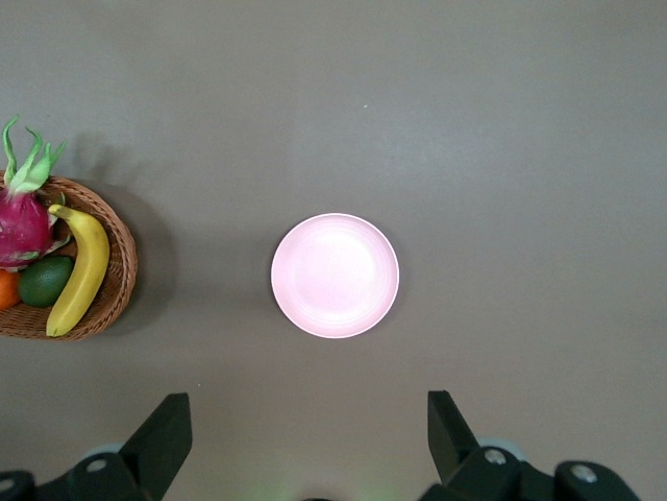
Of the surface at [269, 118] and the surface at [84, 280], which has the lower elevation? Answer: the surface at [269, 118]
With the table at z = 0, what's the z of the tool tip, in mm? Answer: 479 millimetres
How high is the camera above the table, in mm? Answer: 631 millimetres
